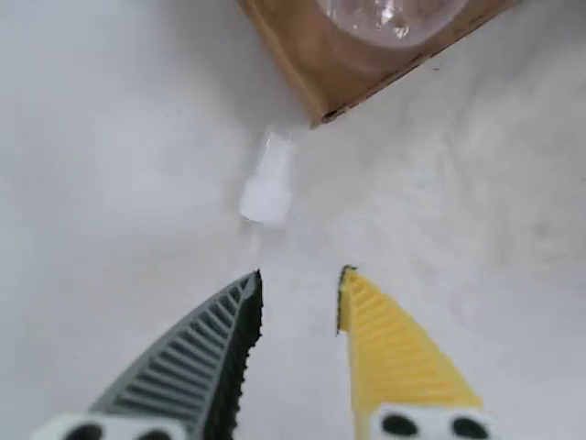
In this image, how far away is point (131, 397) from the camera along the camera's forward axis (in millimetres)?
81

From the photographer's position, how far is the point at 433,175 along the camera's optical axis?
193 mm

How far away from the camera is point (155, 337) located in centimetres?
22.8

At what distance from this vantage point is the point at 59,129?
0.21 metres

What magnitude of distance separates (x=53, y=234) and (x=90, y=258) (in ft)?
0.08

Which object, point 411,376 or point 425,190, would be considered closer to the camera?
point 411,376

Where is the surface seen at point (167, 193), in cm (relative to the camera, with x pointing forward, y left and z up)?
(21.1, 6.5, 1.3)

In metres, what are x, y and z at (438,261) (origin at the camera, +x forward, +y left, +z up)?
(0.201, -0.070, -0.020)

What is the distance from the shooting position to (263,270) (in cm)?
21.3

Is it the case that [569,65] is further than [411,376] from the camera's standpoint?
Yes

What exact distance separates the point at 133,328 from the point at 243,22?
0.551ft

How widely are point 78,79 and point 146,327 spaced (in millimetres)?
133

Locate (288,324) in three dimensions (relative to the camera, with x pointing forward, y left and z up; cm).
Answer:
(21.7, 0.3, -5.5)

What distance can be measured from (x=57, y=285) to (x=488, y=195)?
22.8 centimetres

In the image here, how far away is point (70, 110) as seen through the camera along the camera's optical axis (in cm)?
20.9

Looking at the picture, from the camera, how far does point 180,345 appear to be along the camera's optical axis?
9.5 cm

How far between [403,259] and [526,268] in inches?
2.25

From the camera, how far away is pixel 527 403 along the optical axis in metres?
0.21

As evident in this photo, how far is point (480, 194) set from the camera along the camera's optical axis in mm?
193

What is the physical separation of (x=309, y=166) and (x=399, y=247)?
0.06 metres

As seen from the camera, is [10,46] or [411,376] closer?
[411,376]
